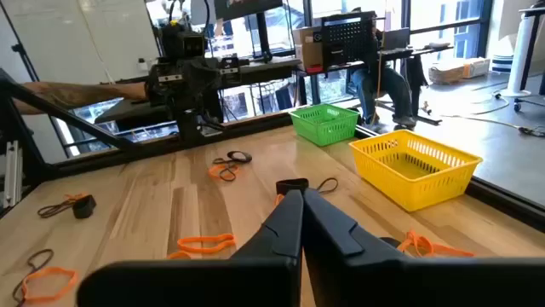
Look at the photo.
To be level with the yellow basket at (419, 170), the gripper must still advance 12.5 in.
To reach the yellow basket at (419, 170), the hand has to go right.
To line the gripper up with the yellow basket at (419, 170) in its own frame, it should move 8.6 in right and 5.0 in down.
